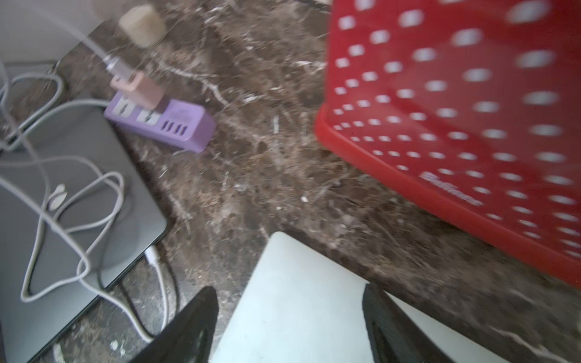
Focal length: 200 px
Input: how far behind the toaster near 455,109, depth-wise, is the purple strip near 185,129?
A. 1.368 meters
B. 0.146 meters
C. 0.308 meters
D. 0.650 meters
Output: B
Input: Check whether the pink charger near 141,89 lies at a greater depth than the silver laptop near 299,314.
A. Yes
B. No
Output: A
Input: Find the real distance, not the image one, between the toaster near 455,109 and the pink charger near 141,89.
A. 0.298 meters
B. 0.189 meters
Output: A
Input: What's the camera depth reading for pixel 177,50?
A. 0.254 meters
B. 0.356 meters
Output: B
